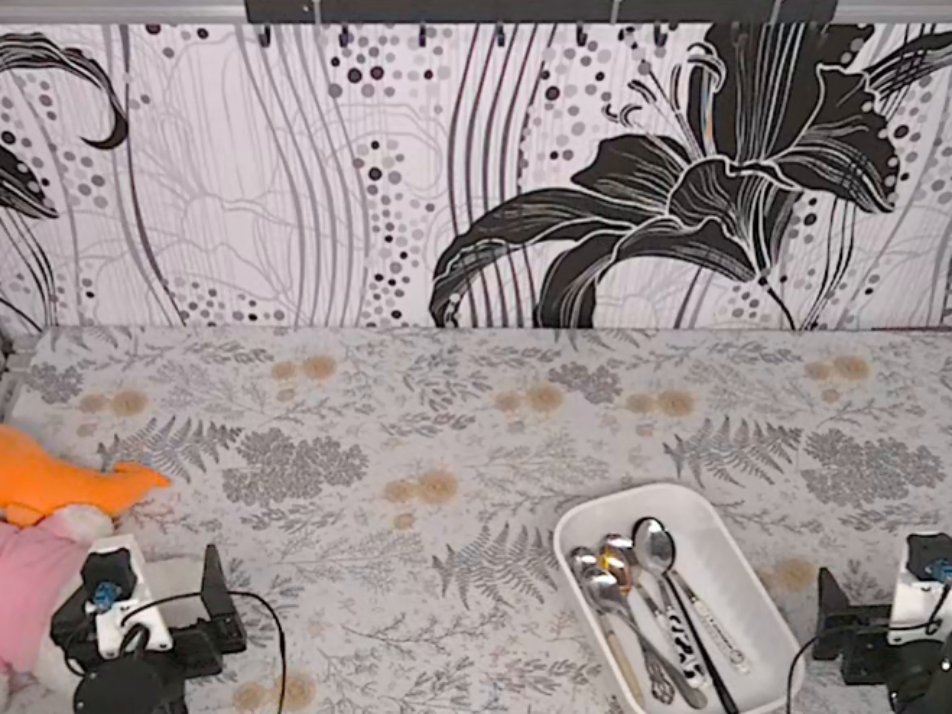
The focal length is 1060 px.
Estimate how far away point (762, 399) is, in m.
1.180
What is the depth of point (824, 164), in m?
1.097
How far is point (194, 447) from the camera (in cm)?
114.7
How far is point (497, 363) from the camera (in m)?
1.218
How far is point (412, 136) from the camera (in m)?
1.075
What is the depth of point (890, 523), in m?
1.080
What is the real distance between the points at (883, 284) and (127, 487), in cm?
87.6
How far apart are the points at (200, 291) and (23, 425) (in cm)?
24.8
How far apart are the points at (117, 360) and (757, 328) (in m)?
0.756
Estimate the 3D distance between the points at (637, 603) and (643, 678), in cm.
8.1
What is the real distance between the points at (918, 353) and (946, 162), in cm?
23.0
